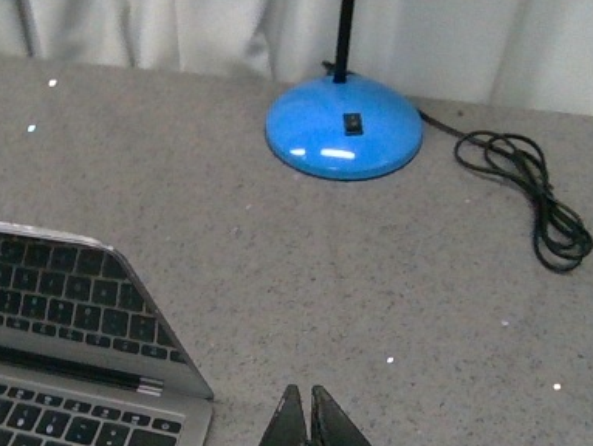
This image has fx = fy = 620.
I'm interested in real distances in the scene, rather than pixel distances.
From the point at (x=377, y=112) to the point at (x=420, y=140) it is 5 cm.
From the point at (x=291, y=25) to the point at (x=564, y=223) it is 30 cm.
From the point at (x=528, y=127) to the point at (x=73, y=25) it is 46 cm.
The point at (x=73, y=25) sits 64 cm from the camera.
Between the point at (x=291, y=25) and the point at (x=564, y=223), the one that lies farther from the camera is the point at (x=291, y=25).
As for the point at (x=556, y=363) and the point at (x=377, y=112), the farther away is the point at (x=377, y=112).
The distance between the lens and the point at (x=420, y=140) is 56 cm.
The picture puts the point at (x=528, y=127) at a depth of 59 cm.
